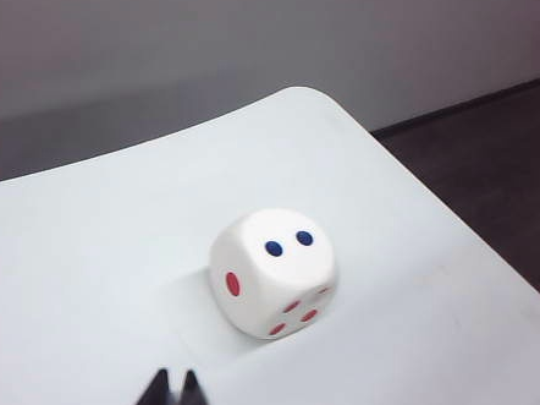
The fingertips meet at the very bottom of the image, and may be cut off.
Along the approach direction, how far is the dice past the fingertips? Tell me briefly.
Something like 26.8 centimeters.
To grab the dice, do I steer left or right? Tell me briefly.
From what I can see, right.
